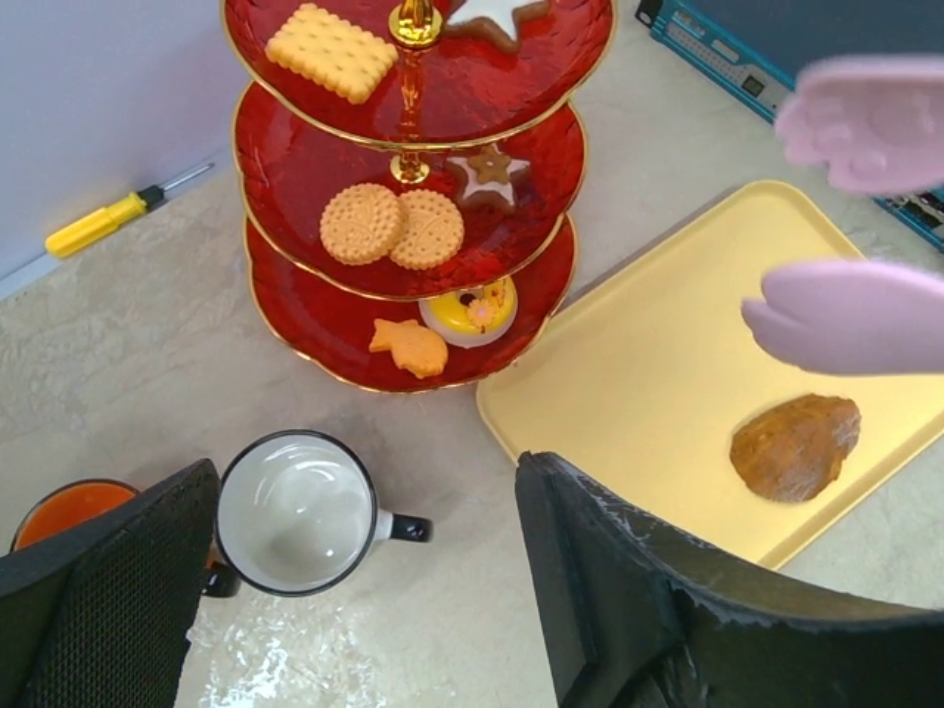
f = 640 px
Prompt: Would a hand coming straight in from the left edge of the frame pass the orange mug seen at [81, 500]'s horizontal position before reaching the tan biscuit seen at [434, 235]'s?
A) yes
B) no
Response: A

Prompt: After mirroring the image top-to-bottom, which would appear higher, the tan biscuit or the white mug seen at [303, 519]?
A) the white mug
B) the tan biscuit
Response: A

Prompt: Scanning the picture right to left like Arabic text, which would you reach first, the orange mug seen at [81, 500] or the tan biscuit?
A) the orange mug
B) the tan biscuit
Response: B

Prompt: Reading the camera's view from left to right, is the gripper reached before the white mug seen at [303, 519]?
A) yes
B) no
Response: B

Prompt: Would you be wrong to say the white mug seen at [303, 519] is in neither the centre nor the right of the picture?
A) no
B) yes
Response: A

